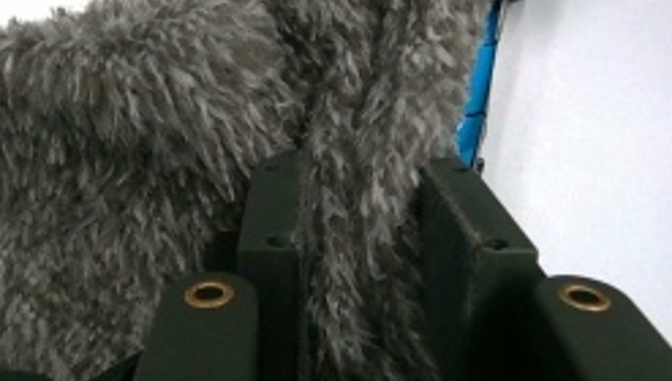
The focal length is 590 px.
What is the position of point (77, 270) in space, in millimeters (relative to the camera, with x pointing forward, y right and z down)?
(100, -44, 14)

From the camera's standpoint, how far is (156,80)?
97mm

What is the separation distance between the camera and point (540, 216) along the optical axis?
15.6cm

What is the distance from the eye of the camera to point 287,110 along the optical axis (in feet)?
0.348

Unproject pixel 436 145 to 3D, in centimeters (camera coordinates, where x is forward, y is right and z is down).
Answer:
(9.8, 1.6, -0.8)

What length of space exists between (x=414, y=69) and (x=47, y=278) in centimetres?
7.2

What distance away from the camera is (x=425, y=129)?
9.7 cm

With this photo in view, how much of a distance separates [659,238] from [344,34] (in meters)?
0.106

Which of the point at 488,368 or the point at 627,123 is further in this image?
the point at 627,123

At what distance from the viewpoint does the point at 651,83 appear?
186 mm

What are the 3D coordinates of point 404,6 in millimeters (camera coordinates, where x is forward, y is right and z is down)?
(108, 12, -34)

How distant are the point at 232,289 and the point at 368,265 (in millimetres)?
28

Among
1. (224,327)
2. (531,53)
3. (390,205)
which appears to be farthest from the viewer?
(531,53)

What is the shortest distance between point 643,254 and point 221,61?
0.120 m

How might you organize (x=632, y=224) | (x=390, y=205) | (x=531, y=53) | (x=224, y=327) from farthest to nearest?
(x=531, y=53), (x=632, y=224), (x=390, y=205), (x=224, y=327)

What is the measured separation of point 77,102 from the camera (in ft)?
0.320

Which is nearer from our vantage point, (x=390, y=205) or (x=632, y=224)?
(x=390, y=205)

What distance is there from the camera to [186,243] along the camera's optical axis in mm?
100

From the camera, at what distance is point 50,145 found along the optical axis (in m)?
0.101

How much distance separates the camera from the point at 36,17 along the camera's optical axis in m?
0.154

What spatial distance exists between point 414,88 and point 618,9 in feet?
0.448

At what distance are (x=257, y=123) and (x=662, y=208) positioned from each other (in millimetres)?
122

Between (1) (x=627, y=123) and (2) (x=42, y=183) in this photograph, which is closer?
(2) (x=42, y=183)
